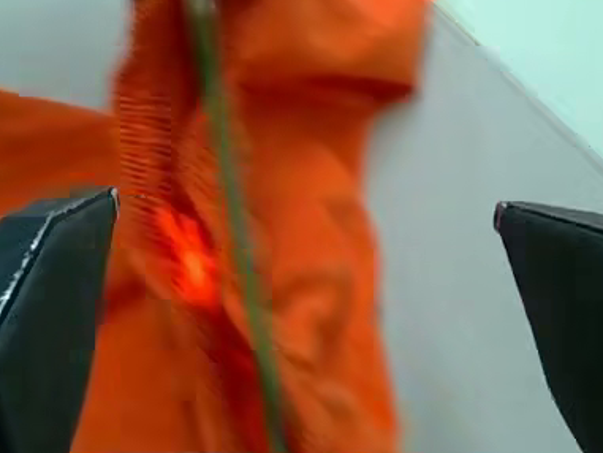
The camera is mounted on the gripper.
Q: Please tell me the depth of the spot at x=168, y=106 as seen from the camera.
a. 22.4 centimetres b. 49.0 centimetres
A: a
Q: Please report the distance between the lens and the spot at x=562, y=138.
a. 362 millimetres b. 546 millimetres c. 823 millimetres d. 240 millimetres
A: a
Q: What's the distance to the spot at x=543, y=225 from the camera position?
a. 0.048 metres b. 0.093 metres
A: b
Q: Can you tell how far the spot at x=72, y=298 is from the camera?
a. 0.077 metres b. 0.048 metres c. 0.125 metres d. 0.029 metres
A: a
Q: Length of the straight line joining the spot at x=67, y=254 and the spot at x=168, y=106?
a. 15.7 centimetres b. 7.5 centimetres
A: a
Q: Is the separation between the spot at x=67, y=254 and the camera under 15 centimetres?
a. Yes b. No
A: a
